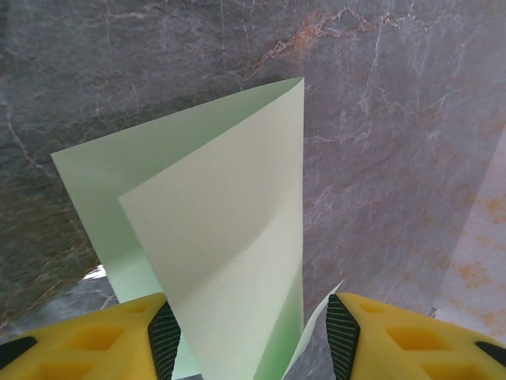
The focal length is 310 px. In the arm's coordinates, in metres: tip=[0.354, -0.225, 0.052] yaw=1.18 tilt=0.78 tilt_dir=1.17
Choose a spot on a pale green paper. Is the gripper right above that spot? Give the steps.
Pale green paper: pixel (100, 169)
Going straight down, the gripper lands at: (222, 282)
Gap right in the image: about -0.022 m
Gap up in the image: about 0.041 m
Image right, in the arm's axes = (cos(yaw), sin(yaw)) = (cos(1.18), sin(1.18)) = (0.381, 0.925)
Image up, in the arm's axes = (-sin(yaw), cos(yaw)) = (-0.925, 0.381)
Move = gap right * image right + gap up * image up = -0.022 * (0.381, 0.925) + 0.041 * (-0.925, 0.381) = (-0.046, -0.005) m
Goal = tip + move = (0.354, -0.225) + (-0.046, -0.005) = (0.308, -0.230) m
Length of the move = sqrt((-0.046)^2 + (-0.005)^2) = 0.046 m
Lined up (within 0.02 m)? 0.046 >= 0.02, so no
